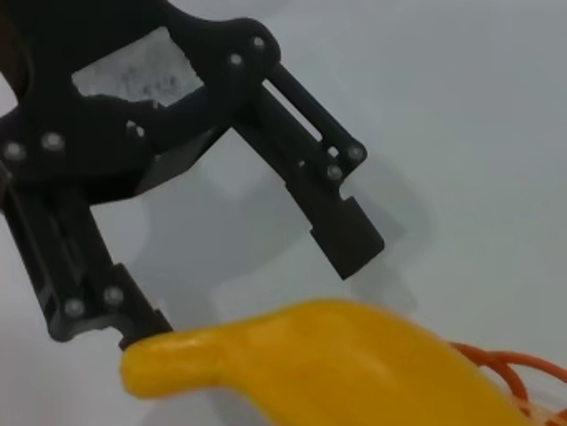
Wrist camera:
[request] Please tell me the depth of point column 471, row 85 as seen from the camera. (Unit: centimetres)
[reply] 39.3
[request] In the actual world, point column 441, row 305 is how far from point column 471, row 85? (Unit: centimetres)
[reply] 10.3
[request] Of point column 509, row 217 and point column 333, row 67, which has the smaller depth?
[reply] point column 509, row 217
